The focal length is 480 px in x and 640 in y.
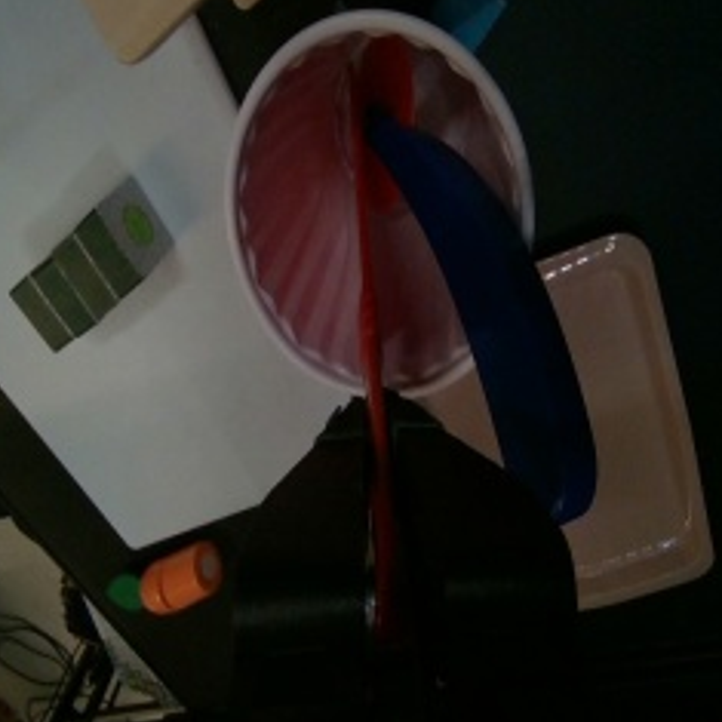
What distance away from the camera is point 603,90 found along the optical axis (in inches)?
9.11

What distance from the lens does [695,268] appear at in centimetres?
26.1

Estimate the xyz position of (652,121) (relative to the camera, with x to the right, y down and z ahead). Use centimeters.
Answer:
(14.2, -8.7, 23.4)

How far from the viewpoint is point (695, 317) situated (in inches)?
10.72

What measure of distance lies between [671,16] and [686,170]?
5.6 cm

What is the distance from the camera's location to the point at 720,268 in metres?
0.259

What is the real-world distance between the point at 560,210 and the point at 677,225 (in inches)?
2.36

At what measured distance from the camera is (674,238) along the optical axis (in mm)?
256

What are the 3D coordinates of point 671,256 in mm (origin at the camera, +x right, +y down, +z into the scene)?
(168, -42, 260)

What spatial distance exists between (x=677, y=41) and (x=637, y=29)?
0.73 inches

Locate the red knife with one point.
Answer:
(370,321)

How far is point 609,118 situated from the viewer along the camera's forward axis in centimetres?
23.5

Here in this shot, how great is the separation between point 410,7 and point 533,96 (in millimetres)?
68

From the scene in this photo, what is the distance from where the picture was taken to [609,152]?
0.791 ft

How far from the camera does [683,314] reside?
27.3 centimetres
